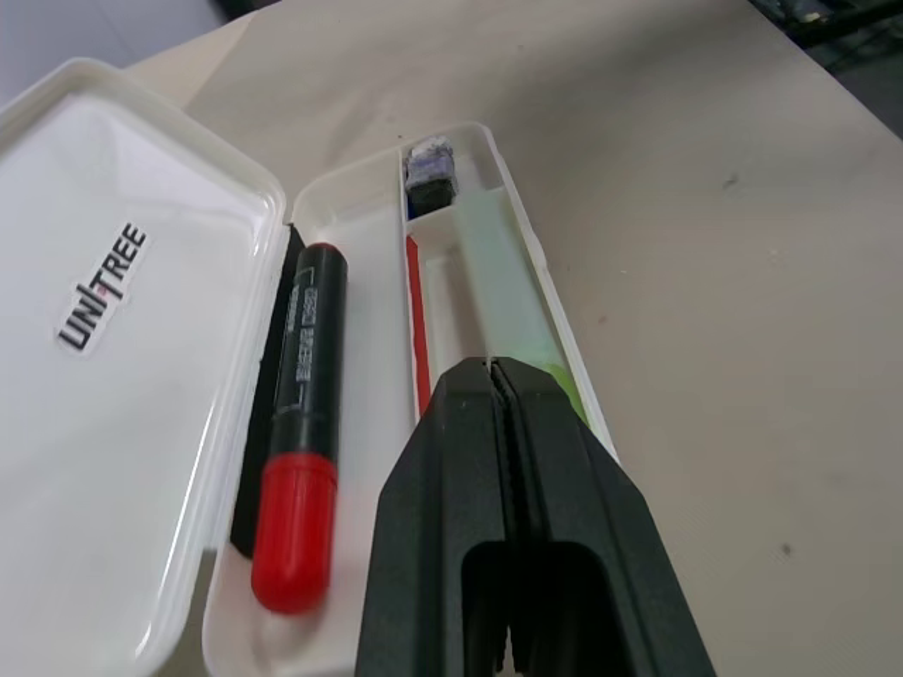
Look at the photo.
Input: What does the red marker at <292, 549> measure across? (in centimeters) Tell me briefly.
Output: Best guess: 1.7 centimetres.
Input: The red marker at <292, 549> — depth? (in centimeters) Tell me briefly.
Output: Approximately 12.5 centimetres.
